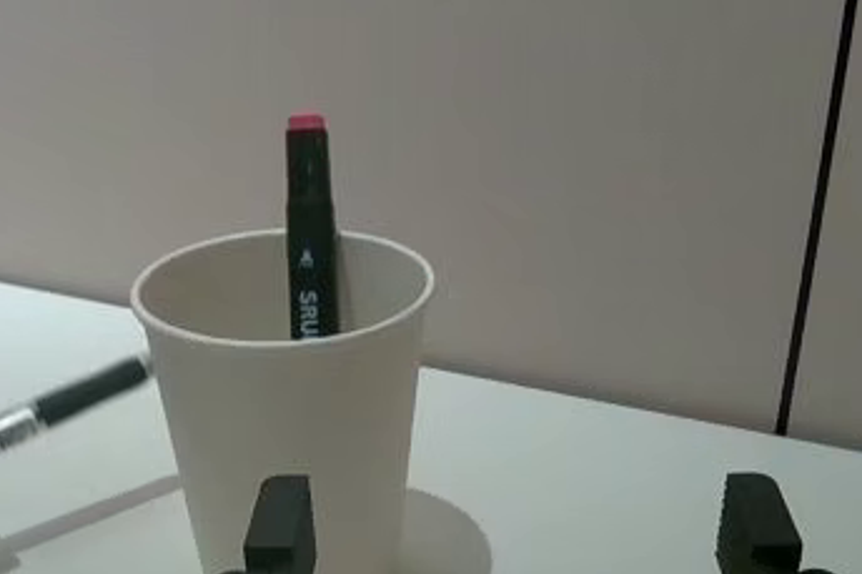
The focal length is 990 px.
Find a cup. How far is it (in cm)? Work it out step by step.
Location: (259, 404)
Edge pixels: (166, 417), (409, 448)
Span in pixels = √((409 − 166)² + (448 − 417)²) = 245 px
Actual span ≈ 7.1 cm
Depth = focal length × actual span / span in pixels = 990 × 7.1 / 245 = 28.7 cm
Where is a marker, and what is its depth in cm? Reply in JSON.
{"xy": [309, 209], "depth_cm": 31.4}
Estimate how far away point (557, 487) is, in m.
0.390
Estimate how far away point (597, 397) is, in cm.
46.1
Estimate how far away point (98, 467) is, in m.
0.398
